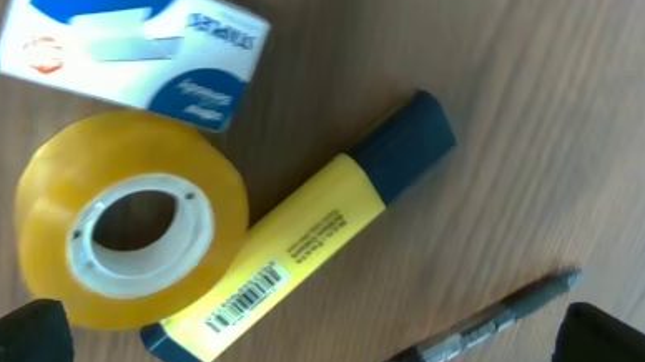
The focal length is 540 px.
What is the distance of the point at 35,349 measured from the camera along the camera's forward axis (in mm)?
88

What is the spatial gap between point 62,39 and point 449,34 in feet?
0.401

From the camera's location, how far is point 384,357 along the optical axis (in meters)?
0.246

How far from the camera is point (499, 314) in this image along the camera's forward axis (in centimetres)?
27.3

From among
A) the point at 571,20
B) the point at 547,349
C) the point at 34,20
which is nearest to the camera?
the point at 34,20

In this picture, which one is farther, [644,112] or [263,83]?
[644,112]

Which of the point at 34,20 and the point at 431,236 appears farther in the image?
the point at 431,236

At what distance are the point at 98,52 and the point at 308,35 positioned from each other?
61mm

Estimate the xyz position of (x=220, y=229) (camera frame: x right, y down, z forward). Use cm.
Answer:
(-2.7, 1.3, 14.2)

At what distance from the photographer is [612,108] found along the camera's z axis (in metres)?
0.253

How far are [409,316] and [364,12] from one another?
0.457 feet

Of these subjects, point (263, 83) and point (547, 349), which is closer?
point (263, 83)

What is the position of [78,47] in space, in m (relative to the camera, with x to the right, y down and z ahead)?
(-0.050, -0.027, 0.108)

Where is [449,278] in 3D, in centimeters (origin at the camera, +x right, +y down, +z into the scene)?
(5.6, 4.3, 24.4)

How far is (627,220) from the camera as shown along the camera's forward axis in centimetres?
31.4

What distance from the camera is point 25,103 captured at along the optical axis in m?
0.121

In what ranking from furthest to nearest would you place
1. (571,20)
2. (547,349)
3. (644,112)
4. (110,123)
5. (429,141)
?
1. (547,349)
2. (644,112)
3. (571,20)
4. (429,141)
5. (110,123)

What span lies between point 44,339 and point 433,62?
140 millimetres

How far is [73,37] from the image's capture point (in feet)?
0.348

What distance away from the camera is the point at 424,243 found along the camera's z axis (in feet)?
0.734

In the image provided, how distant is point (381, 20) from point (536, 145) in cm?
10.8

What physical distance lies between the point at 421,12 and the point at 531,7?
0.170 ft

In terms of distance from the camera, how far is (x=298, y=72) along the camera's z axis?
155mm
